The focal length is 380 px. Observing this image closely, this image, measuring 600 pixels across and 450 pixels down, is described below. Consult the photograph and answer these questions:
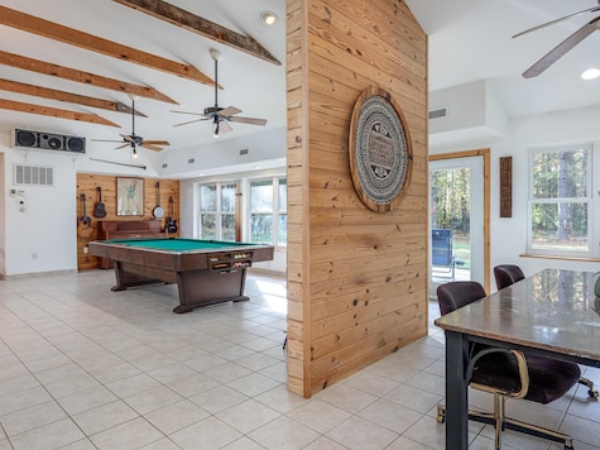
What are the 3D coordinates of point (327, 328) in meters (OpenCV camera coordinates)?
(0.20, 0.74, 2.73)

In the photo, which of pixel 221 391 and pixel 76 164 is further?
pixel 76 164

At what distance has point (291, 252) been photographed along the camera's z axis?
2.65 metres

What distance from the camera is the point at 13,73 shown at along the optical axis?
5.85 metres

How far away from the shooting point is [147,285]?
6.61m

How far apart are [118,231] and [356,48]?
24.3 ft

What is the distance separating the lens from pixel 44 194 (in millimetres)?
7625

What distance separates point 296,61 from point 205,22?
1988 mm

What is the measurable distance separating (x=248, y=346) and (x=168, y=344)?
786 millimetres

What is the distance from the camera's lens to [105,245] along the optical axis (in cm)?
583

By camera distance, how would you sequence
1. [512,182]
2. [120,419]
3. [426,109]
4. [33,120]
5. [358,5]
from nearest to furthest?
[120,419] → [358,5] → [426,109] → [512,182] → [33,120]

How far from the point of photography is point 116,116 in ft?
25.3

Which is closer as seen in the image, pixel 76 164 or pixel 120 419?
pixel 120 419

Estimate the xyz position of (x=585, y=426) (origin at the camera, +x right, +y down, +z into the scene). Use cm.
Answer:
(167, 118, 225)

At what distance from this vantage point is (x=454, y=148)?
17.5 ft

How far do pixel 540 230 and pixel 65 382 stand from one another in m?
5.44

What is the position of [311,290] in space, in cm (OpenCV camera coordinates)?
(8, 44, 257)

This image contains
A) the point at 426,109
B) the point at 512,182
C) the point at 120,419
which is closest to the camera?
the point at 120,419

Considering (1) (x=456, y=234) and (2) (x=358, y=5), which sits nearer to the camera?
(2) (x=358, y=5)

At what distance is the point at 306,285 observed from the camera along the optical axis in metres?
2.55

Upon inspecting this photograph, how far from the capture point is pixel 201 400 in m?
2.56

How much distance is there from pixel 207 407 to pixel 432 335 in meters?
2.52

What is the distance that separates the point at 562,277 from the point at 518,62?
7.32ft
